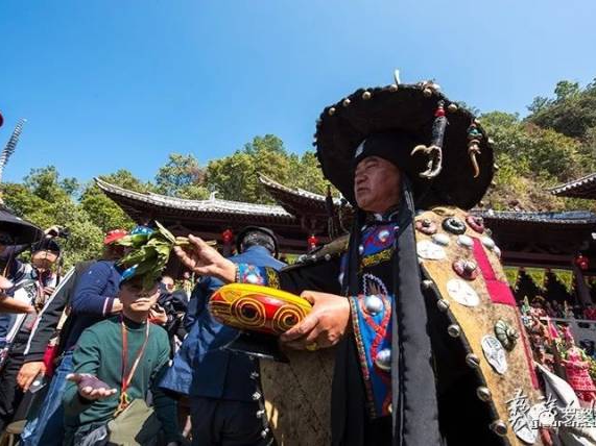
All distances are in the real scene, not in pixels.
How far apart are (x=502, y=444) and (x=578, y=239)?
14852 millimetres

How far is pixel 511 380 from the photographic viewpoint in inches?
48.9

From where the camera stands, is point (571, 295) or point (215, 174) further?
point (215, 174)

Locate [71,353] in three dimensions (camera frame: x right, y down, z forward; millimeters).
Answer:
(-1680, 971, 2819)

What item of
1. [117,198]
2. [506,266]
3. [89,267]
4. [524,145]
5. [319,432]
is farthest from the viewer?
[524,145]

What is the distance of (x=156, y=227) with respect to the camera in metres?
1.83

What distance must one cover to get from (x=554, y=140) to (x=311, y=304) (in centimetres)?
4546

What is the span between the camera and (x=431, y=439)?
1.15 metres

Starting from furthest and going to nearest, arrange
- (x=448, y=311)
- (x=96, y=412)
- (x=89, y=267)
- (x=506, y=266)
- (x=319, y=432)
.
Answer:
(x=506, y=266), (x=89, y=267), (x=96, y=412), (x=319, y=432), (x=448, y=311)

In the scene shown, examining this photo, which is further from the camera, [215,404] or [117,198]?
[117,198]

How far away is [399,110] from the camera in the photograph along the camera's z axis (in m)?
1.82

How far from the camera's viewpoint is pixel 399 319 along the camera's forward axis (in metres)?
1.33

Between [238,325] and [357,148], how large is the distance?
1.14 metres

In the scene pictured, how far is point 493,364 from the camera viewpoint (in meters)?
1.23

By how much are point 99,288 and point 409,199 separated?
2.61 meters

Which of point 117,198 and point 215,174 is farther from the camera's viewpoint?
point 215,174

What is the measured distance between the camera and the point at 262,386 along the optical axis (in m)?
1.89

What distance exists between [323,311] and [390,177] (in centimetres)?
81

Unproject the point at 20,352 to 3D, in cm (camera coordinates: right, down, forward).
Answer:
(-286, 134, 391)

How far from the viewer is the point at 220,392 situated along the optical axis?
2.35m

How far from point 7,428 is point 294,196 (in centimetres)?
905

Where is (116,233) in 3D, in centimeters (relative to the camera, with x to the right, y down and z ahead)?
(-163, 10, 341)

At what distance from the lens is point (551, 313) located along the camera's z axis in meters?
14.2
